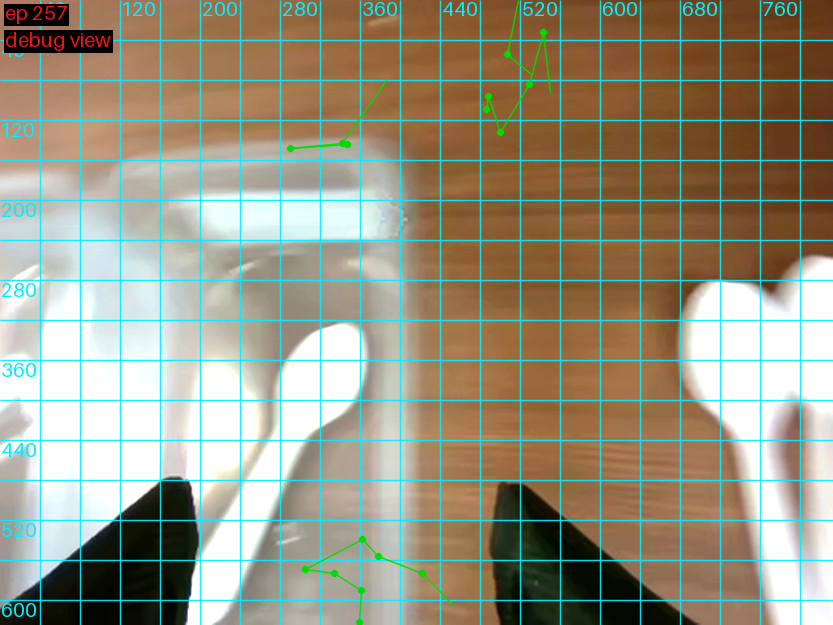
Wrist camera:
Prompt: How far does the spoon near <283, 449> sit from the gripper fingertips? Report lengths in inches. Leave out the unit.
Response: 8.5

